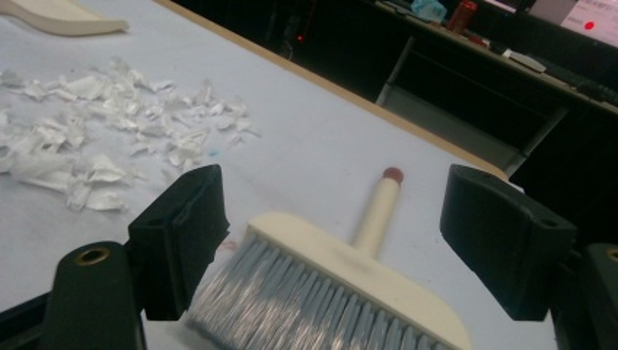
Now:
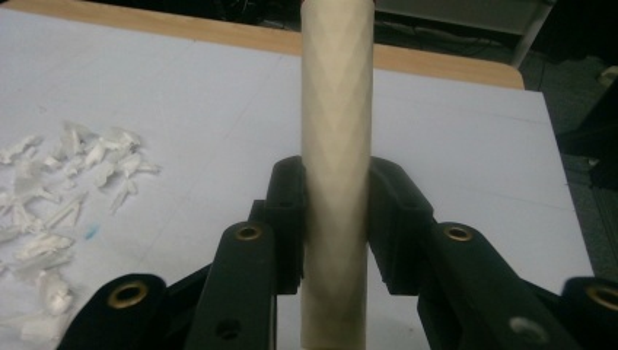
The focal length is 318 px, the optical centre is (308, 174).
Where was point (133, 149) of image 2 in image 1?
[243, 116]
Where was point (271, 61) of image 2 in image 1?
[340, 103]
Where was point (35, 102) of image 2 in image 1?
[170, 62]
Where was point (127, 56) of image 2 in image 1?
[236, 59]
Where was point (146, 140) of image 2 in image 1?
[251, 115]
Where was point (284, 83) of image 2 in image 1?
[349, 119]
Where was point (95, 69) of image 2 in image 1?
[213, 58]
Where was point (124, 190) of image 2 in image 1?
[237, 137]
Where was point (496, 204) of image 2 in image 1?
hidden
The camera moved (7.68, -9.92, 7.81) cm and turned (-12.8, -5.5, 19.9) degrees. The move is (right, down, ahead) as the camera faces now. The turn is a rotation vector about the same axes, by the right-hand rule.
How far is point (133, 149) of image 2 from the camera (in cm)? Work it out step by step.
Same point in image 1: (243, 116)
Lens distortion: small
Corrected for the turn = (243, 116) rotated by (12.8, 5.5, -19.9) degrees = (242, 64)
Shift in x = 242 - 133 = 109 px
Pixels from centre = 242 - 308 = -66 px
Depth = (focal length × move right - pixels from centre × move ahead) / shift = (318 × 7.68 - (-66) × 7.81) / 109 = (2442.24 - (-515.46)) / 109 = 2957.7 / 109 = 27.1 cm
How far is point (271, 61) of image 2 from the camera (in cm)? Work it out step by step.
Same point in image 1: (340, 103)
Lens distortion: small
Corrected for the turn = (340, 103) rotated by (12.8, 5.5, -19.9) degrees = (333, 10)
Shift in x = 333 - 271 = 62 px
Pixels from centre = 333 - 308 = 25 px
Depth = (focal length × move right - pixels from centre × move ahead) / shift = (318 × 7.68 - 25 × 7.81) / 62 = (2442.24 - 195.25) / 62 = 2246.99 / 62 = 36.2 cm
